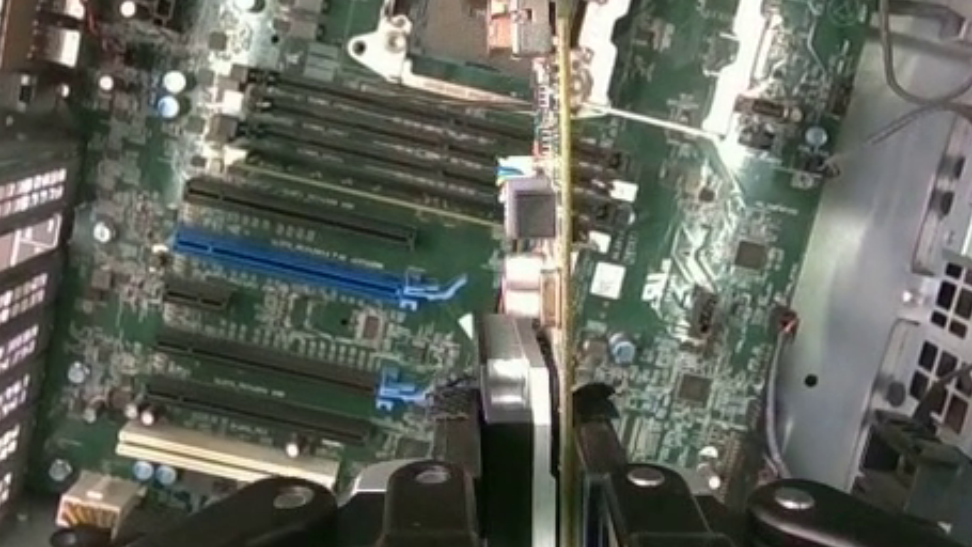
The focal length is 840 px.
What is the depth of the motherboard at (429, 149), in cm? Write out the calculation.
True size ~ 29.0 cm
Edges: (76, 74), (807, 230)
Size in pixels = sqrt((807 - 76)**2 + (230 - 74)**2) = 747 px
Depth = focal length * true size / size in pixels = 840 * 29.0 / 747 = 32.6 cm
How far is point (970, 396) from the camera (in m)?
0.31
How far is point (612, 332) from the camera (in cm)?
33.7
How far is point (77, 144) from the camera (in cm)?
32.0
